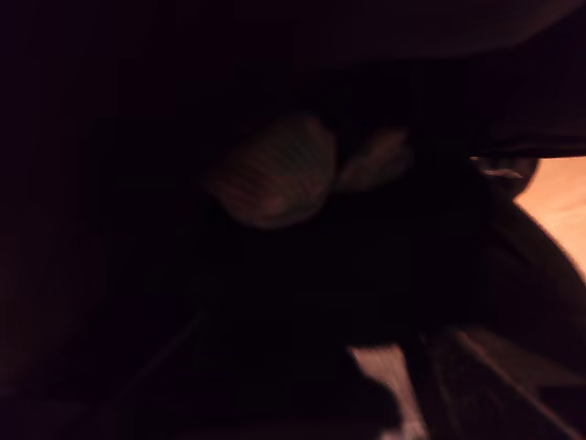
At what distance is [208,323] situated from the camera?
4.76 inches

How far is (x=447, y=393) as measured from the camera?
0.113 m

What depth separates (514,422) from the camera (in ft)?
0.277

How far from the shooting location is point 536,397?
0.256 feet

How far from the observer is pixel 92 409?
0.076 metres

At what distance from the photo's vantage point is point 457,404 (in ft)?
0.356

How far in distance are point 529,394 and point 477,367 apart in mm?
18

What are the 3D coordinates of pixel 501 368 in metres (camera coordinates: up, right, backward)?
(-0.030, 0.043, -0.089)

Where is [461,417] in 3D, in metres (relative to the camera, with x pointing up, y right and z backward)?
(-0.049, 0.041, -0.107)

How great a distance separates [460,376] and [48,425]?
0.091 metres

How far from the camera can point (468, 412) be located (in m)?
0.103

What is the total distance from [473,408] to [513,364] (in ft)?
0.062

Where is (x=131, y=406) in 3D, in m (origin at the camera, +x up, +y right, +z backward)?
(-0.038, -0.035, -0.088)

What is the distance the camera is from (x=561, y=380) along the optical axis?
0.269ft

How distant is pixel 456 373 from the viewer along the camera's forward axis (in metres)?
0.108
